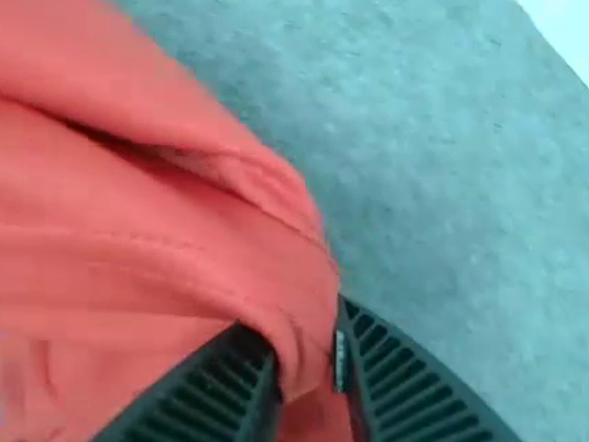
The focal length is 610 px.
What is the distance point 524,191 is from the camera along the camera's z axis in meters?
0.433

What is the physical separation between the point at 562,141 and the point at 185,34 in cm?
28.8

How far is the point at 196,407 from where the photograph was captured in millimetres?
99

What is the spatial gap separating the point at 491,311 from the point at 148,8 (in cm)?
28.9

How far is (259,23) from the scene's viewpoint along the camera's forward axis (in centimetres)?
36.4

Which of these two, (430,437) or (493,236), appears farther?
(493,236)

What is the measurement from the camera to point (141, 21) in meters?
0.339

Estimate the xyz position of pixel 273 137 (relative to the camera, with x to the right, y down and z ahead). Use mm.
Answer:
(-12, -49, 363)

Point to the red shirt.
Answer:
(91,224)

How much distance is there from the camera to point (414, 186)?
1.305 feet

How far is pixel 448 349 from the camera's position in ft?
1.312

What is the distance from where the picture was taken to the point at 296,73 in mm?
371

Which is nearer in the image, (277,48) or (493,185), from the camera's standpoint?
(277,48)

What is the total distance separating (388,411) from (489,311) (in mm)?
339

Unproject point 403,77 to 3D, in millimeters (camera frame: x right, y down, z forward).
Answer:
(72, -95, 400)

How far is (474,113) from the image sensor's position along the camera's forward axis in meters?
0.421

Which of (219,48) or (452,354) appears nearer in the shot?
(219,48)

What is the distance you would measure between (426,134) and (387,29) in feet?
0.244
